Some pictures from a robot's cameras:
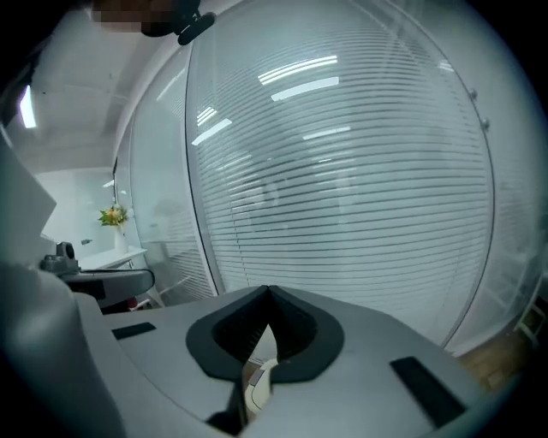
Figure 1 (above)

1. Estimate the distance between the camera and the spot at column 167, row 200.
Approximately 52.8 cm.
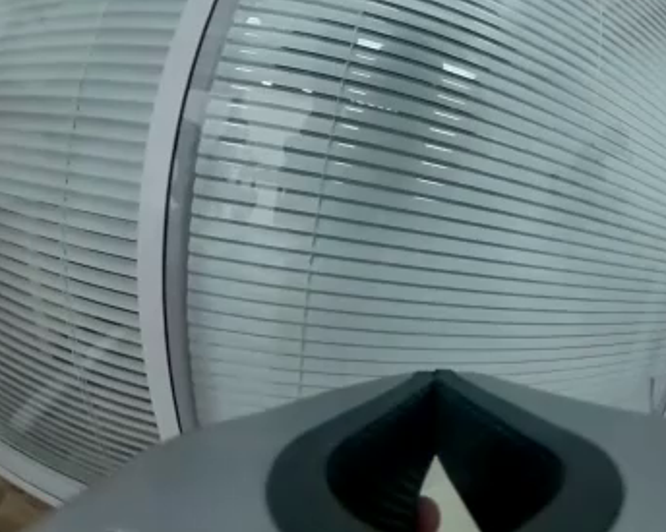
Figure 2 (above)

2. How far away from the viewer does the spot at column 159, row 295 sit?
Approximately 30.9 cm.
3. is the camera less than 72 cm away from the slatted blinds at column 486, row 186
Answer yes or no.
Yes.
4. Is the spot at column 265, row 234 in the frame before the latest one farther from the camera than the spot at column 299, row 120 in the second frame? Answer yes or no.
Yes.
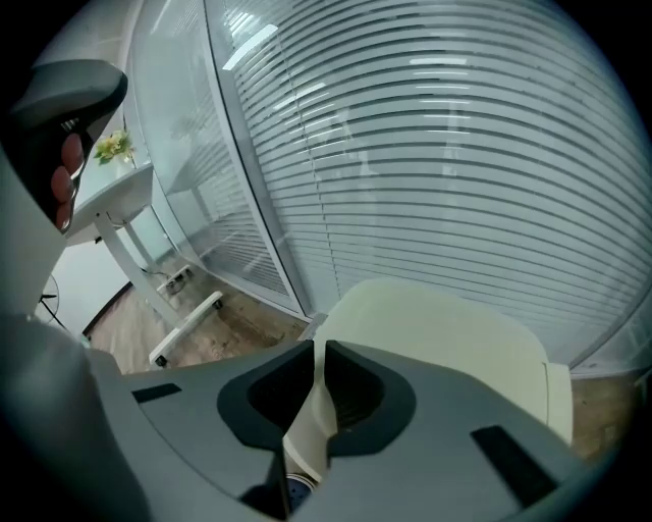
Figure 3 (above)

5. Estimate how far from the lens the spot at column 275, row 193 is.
Approximately 32.3 cm.
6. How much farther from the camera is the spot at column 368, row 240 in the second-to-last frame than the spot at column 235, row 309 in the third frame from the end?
24.8 cm.
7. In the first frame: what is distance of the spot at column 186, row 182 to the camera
Approximately 45.4 cm.
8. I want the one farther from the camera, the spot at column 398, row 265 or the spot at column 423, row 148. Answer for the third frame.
The spot at column 398, row 265.
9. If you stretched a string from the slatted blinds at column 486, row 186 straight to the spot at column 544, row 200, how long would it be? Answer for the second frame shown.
Approximately 8.8 cm.
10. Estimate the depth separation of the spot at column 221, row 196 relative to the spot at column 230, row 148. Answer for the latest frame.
Approximately 15.8 cm.
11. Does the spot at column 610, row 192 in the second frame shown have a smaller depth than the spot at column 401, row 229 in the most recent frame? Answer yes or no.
No.
